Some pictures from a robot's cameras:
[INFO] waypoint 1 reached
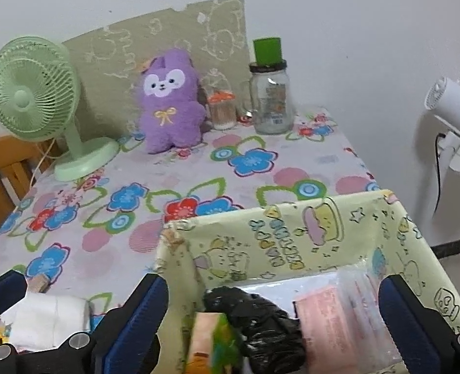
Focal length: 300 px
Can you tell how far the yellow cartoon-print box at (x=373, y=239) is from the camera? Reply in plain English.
The camera is 25.0 centimetres from the yellow cartoon-print box at (x=373, y=239).

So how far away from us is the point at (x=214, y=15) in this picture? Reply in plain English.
About 58.5 centimetres from the camera.

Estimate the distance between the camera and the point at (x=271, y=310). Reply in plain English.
22.2 centimetres.

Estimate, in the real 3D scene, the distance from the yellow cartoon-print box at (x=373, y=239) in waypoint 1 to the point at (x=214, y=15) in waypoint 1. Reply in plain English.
About 56.7 centimetres.

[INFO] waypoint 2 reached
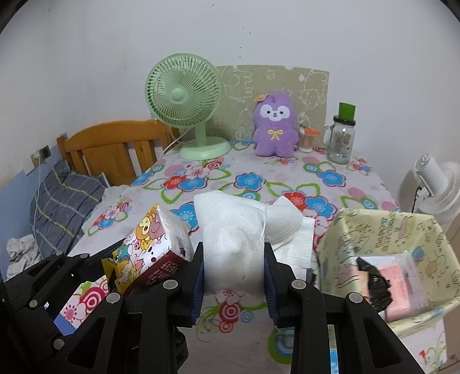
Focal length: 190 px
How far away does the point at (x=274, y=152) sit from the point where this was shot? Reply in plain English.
Close to 56.0 centimetres.

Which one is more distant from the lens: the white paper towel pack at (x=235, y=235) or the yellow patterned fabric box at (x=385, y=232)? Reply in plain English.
The yellow patterned fabric box lies farther out.

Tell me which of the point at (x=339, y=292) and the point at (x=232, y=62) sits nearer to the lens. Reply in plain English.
The closer one is the point at (x=339, y=292).

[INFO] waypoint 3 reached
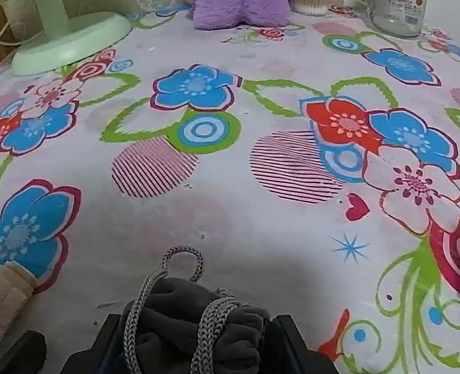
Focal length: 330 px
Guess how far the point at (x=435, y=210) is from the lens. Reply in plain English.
Approximately 16.9 centimetres.

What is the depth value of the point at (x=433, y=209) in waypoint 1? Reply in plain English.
86.0 centimetres.

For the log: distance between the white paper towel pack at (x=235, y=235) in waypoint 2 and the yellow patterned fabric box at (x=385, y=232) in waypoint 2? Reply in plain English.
approx 24.1 centimetres

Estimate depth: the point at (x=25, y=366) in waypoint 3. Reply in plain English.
It's roughly 10.0 centimetres from the lens.

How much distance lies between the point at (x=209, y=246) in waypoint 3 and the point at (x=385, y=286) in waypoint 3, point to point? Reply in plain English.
roughly 8.7 centimetres

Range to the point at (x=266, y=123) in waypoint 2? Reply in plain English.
I'd estimate 54.5 centimetres.

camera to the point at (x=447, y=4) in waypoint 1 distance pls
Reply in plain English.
About 50.8 centimetres.

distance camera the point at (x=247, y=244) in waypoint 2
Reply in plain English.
Roughly 9.0 centimetres.

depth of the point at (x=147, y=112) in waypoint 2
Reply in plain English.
Its depth is about 72.1 centimetres.

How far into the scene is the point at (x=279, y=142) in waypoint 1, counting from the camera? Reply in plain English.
It's about 55.4 centimetres away.

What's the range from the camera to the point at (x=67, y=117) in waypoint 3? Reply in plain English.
25.4 centimetres or so.

